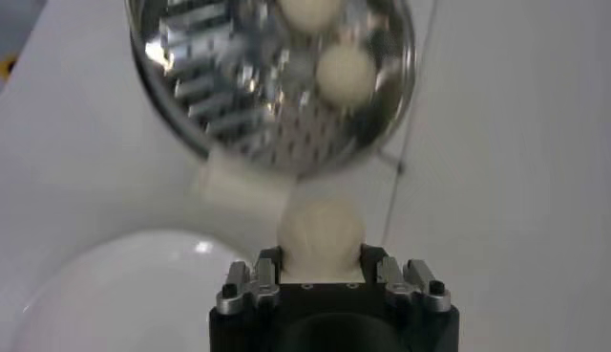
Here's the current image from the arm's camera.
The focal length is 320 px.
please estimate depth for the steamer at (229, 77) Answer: I'd estimate 34.0 centimeters.
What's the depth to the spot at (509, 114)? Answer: Estimated at 76.2 centimeters.
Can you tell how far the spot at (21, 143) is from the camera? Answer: It's about 37.7 centimeters away.
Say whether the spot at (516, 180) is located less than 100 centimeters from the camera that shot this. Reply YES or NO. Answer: YES
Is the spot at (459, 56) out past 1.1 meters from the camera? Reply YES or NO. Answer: NO
